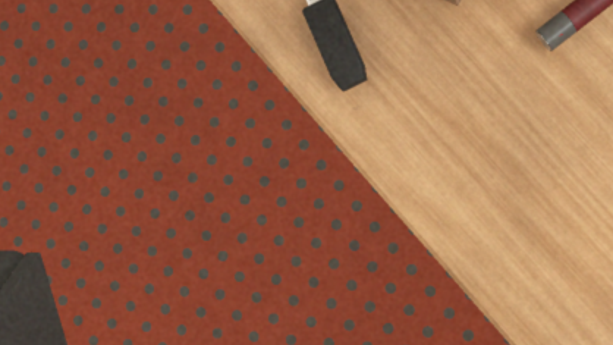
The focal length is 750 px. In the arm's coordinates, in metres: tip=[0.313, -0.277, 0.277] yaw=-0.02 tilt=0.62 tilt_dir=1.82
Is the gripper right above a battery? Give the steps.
Battery: at (590, 5)
Spot straight below the gripper: (483, 257)
Gap right in the image ~ 0.041 m
Gap up in the image ~ 0.098 m
Image right, in the arm's axes = (cos(yaw), sin(yaw)) = (cos(-0.02), sin(-0.02)) = (1.000, -0.020)
Image up, in the arm's axes = (-sin(yaw), cos(yaw)) = (0.020, 1.000)
Move = gap right * image right + gap up * image up = 0.041 * (1.000, -0.020) + 0.098 * (0.020, 1.000) = (0.043, 0.097) m
New position = tip + move = (0.313, -0.277) + (0.043, 0.097) = (0.356, -0.180) m
Length of the move = sqrt(0.043**2 + 0.097**2) = 0.106 m
Lined up (within 0.02 m)? 0.106 >= 0.02, so no
